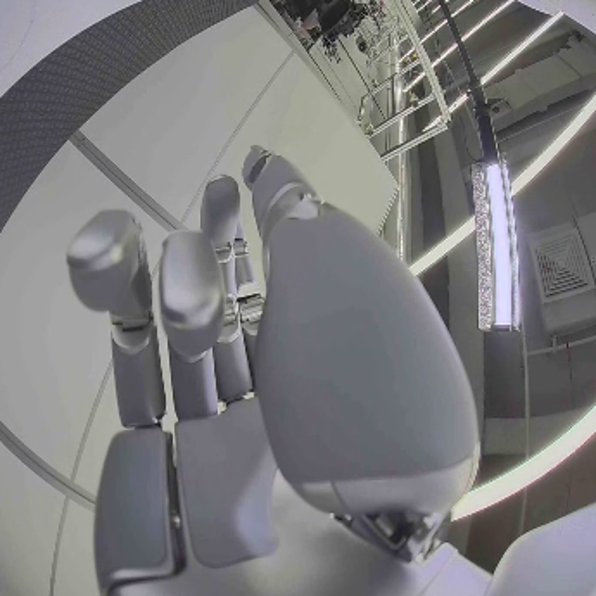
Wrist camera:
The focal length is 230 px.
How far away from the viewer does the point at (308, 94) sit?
1.06 m
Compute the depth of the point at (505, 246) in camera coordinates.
0.45 m
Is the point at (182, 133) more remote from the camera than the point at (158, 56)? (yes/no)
yes
